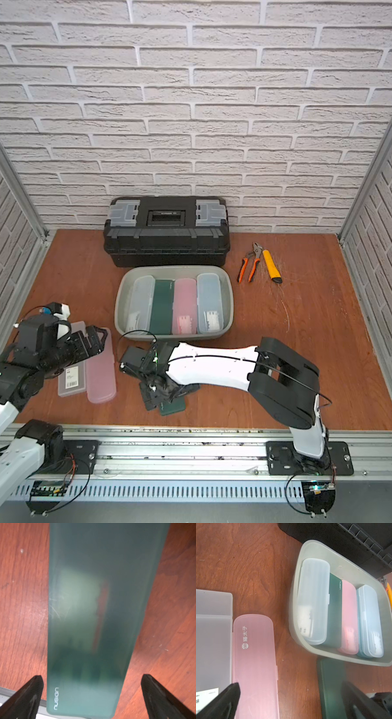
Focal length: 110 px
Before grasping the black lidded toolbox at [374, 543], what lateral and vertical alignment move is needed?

Right 220 mm; up 136 mm.

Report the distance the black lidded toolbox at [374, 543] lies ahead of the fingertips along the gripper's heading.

287 mm.

